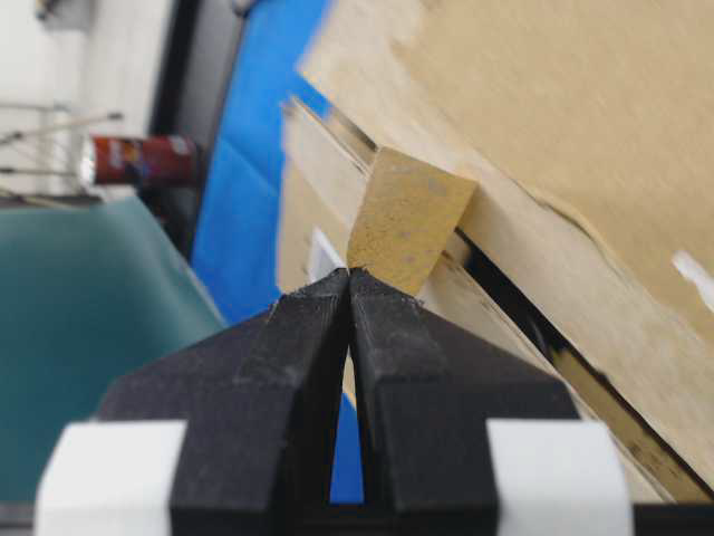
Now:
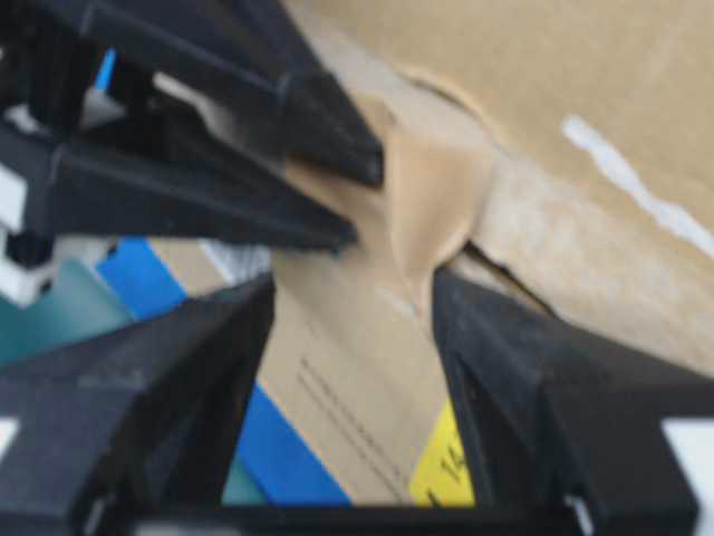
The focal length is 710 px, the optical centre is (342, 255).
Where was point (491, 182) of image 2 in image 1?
[600, 298]
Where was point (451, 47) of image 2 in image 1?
[575, 175]
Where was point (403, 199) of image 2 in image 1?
moved
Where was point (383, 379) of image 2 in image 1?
hidden
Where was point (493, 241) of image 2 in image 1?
[597, 351]
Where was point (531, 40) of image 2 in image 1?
[649, 181]
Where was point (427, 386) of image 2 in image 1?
hidden
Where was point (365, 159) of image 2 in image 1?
moved
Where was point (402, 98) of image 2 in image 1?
[525, 212]
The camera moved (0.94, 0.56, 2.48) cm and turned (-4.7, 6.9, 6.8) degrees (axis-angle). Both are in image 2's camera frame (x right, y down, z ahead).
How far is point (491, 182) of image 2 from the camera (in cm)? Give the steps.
Same point in image 1: (600, 298)
Lens distortion: small
Without the rotation = (600, 298) rotated by (4.7, -6.9, -6.8) degrees = (507, 214)
Shift in y = 214 - 182 = 32 px
Pixels from centre = 214 - 255 = -41 px
Depth = (focal length * move down - pixels from centre * move ahead) / shift = (710 * 0.56 - (-41) * 2.48) / 32 = (397.6 - (-101.68)) / 32 = 499.28 / 32 = 15.6 cm
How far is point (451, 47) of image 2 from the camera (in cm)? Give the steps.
Same point in image 1: (575, 175)
Lens distortion: small
Without the rotation = (575, 175) rotated by (4.7, -6.9, -6.8) degrees = (472, 97)
Shift in y = 97 - 47 = 50 px
Pixels from centre = 97 - 255 = -158 px
Depth = (focal length * move down - pixels from centre * move ahead) / shift = (710 * 0.56 - (-158) * 2.48) / 50 = (397.6 - (-391.84)) / 50 = 789.44 / 50 = 15.8 cm
